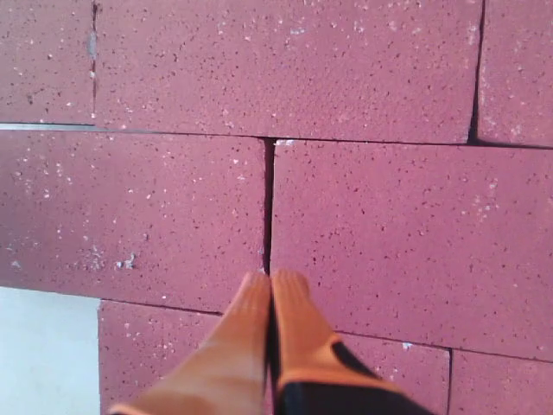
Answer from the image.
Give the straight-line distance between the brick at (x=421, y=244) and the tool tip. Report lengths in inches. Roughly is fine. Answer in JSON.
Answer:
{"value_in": 6}
